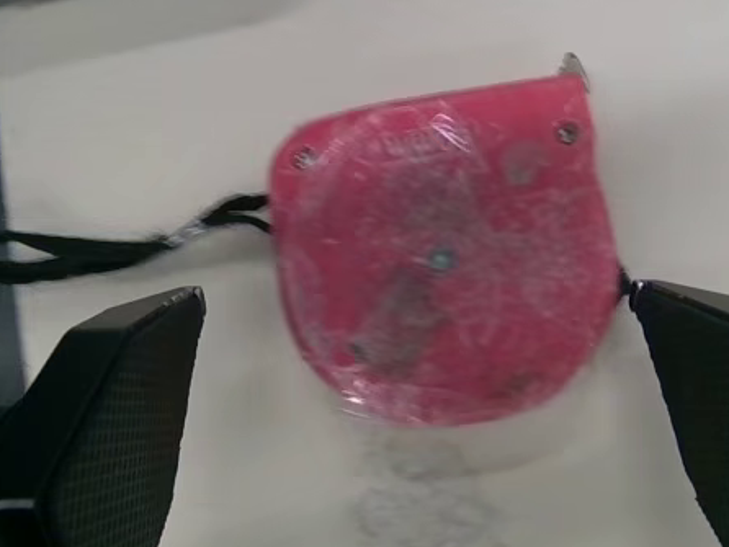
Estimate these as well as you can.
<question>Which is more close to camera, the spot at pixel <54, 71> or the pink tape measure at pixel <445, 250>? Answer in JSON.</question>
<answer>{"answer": "pink tape measure at pixel <445, 250>"}</answer>
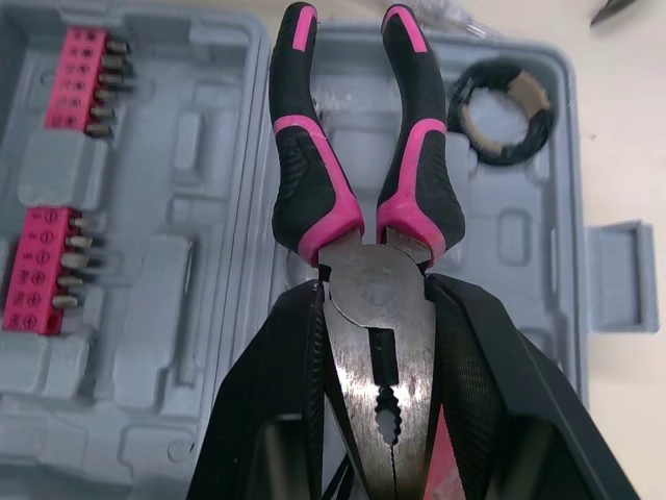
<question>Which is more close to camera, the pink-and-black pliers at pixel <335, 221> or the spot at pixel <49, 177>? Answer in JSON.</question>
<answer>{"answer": "pink-and-black pliers at pixel <335, 221>"}</answer>
